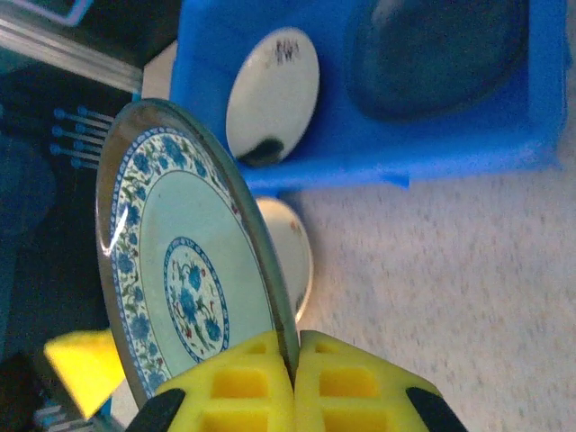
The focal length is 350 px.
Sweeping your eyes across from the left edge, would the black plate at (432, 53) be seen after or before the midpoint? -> After
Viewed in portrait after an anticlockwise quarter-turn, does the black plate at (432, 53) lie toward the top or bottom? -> Top
